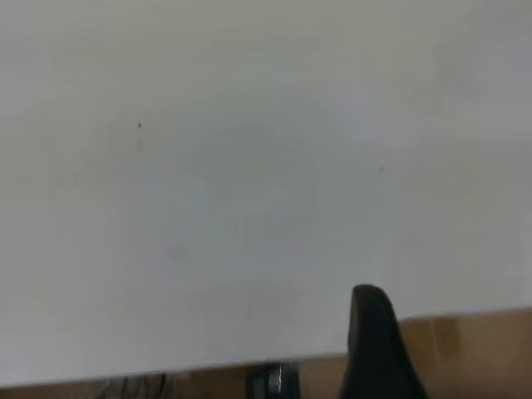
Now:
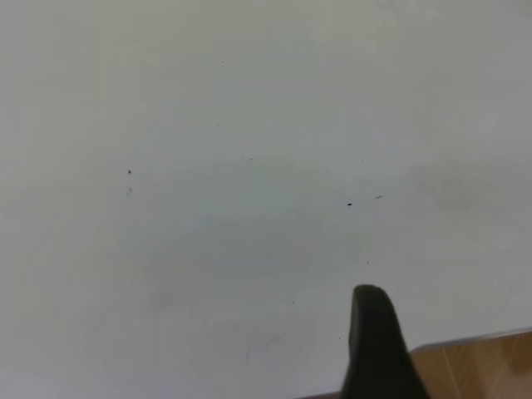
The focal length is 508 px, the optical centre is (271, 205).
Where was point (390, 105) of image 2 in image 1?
[400, 83]
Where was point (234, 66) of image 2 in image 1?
[248, 28]
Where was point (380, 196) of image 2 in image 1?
[380, 177]
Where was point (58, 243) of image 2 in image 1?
[72, 201]
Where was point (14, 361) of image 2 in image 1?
[33, 310]
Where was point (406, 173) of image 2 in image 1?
[407, 155]
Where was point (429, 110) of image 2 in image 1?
[438, 90]
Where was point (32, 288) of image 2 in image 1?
[48, 243]
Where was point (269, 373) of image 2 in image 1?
[265, 337]
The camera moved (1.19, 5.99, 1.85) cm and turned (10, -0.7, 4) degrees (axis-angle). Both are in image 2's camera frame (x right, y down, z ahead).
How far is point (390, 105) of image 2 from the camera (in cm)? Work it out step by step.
Match in image 1: (400, 83)
Lens distortion: small
Without the rotation = (400, 83) rotated by (-10, 0.7, -4) degrees = (397, 165)
Disparity in y = 165 - 105 = 60 px
Pixels from centre = 165 - 205 = -40 px
Depth = (focal length * move down - pixels from centre * move ahead) / disparity = (508 * 5.99 - (-40) * 1.85) / 60 = (3042.92 - (-74)) / 60 = 3116.92 / 60 = 51.9 cm
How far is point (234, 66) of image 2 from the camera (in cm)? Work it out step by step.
Match in image 1: (248, 28)
Lens distortion: small
Without the rotation = (248, 28) rotated by (-10, 0.7, -4) degrees = (246, 124)
Disparity in y = 124 - 66 = 58 px
Pixels from centre = 124 - 205 = -81 px
Depth = (focal length * move down - pixels from centre * move ahead) / disparity = (508 * 5.99 - (-81) * 1.85) / 58 = (3042.92 - (-149.85)) / 58 = 3192.77 / 58 = 55.0 cm
